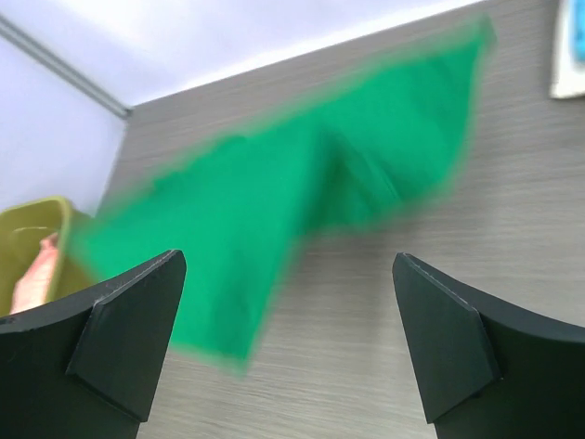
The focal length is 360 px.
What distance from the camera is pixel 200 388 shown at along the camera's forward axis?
0.52 metres

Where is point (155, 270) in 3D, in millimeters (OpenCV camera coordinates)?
(-46, 17, 121)

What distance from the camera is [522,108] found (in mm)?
449

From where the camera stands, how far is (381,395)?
1.331ft

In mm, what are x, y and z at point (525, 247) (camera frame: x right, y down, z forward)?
(253, 30, 392)

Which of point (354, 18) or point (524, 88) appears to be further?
point (354, 18)

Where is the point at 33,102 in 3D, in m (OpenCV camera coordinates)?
(-0.544, -0.246, 0.756)

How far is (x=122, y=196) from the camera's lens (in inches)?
30.94

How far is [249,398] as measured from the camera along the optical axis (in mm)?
477

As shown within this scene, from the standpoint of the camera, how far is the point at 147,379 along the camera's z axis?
115mm

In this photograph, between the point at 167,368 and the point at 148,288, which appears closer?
the point at 148,288

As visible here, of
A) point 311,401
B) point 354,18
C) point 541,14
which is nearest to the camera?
point 311,401

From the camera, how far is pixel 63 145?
0.81m

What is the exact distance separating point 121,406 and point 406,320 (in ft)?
0.32

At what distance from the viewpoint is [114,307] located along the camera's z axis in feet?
0.31

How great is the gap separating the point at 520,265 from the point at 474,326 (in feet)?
1.20

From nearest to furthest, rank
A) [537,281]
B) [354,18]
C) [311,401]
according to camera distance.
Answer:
[537,281], [311,401], [354,18]

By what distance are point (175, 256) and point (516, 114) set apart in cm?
47.0

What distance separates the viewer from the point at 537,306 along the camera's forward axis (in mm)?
368

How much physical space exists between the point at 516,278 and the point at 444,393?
0.35 metres

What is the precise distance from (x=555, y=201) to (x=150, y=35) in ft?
2.37

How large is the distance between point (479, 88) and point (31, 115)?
33.11 inches

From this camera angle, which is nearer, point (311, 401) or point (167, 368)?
point (311, 401)
